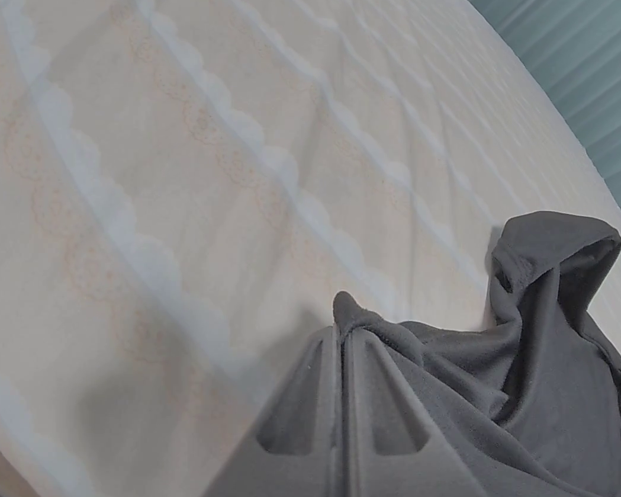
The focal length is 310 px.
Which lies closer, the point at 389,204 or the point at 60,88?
the point at 60,88

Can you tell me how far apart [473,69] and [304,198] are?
0.459 metres

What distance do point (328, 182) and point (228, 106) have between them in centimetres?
6.9

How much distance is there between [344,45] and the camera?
0.227 meters

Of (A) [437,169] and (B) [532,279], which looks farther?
(A) [437,169]

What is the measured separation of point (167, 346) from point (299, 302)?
0.058m

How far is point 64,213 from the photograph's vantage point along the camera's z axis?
0.330ft

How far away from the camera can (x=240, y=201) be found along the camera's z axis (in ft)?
0.458

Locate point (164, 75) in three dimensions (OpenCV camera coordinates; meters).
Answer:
(-0.078, -0.085, 0.135)

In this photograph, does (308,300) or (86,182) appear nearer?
(86,182)

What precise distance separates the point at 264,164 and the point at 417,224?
0.356 feet

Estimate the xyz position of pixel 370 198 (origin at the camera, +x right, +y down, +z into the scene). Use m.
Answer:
(0.036, -0.030, 0.183)

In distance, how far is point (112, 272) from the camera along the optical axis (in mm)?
106

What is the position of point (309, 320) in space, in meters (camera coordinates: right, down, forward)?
(-0.001, 0.032, 0.141)

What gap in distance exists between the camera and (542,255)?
19.7cm

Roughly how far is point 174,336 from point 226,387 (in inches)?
1.07

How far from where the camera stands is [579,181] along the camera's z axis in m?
0.576

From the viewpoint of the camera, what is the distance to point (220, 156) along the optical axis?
0.141 m

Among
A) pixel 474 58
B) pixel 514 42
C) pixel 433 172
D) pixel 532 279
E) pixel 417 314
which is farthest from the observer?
pixel 514 42

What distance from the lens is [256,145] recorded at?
0.152 metres

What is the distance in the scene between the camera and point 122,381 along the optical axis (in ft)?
0.323

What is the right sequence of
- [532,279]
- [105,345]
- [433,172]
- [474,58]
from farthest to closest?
[474,58], [433,172], [532,279], [105,345]

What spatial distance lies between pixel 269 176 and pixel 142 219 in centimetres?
6.3
